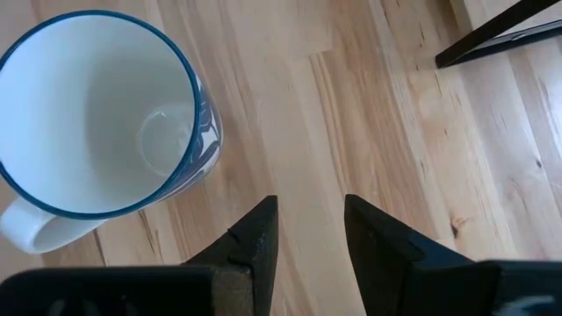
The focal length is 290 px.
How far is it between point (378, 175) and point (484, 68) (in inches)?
4.91

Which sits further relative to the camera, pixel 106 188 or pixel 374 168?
pixel 374 168

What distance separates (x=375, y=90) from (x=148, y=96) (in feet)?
0.554

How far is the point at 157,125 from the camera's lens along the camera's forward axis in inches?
8.65

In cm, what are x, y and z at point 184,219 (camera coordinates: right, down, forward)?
(-7.7, 4.7, 21.7)

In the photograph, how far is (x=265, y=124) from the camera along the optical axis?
0.223 m

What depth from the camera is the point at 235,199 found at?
0.219 meters

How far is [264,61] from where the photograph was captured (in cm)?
22.6

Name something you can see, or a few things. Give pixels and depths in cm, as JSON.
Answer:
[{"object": "blue-flowered mug", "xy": [97, 115], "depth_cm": 16.2}]

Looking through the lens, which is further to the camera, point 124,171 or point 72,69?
point 124,171

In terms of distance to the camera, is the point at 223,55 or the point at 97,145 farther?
the point at 223,55

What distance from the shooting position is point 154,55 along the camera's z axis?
0.436ft

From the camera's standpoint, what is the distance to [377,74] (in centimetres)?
22.8

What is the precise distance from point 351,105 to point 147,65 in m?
0.148

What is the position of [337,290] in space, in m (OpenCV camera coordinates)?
(0.040, 0.101, 0.218)

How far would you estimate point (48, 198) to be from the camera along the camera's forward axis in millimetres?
114

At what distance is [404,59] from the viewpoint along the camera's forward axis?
9.03 inches

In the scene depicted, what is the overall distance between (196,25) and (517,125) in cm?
27.2
